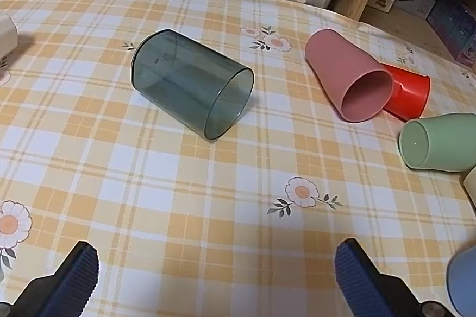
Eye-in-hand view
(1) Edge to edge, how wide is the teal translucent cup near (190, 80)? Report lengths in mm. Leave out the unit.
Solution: 66
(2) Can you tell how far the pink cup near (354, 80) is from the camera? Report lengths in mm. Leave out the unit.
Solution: 307
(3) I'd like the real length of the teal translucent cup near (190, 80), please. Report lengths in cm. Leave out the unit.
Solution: 11
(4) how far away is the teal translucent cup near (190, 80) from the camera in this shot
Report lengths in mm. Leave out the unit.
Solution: 261
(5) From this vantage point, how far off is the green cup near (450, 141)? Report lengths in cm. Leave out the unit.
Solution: 29
